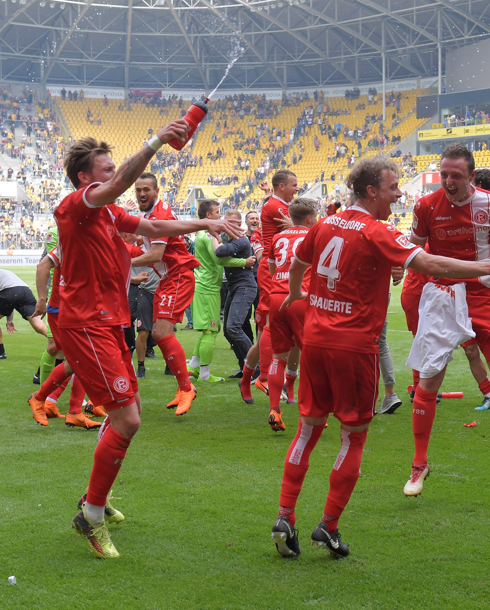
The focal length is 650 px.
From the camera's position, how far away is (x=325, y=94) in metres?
48.2

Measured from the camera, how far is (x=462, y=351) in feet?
34.2

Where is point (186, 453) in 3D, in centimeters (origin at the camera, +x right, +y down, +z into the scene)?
(-46, 117, 507)

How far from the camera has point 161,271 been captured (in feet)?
20.4

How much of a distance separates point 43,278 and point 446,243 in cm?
369

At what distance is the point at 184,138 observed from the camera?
10.3 ft

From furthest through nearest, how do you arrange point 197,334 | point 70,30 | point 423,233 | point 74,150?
point 70,30 > point 197,334 > point 423,233 > point 74,150

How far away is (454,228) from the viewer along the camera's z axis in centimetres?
438

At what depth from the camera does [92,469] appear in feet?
11.6

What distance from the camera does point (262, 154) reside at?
45188 mm

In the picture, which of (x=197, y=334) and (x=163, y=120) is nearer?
(x=197, y=334)

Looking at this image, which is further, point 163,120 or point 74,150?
point 163,120

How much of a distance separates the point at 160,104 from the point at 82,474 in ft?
155

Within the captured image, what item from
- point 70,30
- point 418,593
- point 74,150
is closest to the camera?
point 418,593

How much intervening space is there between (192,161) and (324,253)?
4348cm

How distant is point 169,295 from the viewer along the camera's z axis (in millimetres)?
6109

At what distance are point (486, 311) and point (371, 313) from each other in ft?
5.75

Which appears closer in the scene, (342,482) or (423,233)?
(342,482)

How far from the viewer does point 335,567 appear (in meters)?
3.15

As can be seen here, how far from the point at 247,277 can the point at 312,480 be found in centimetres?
396

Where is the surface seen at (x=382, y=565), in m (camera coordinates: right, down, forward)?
(0.67, 1.27, 3.15)

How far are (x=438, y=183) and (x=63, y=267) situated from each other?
110 ft

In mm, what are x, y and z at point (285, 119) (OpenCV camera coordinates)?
(2957, -13657, 47500)
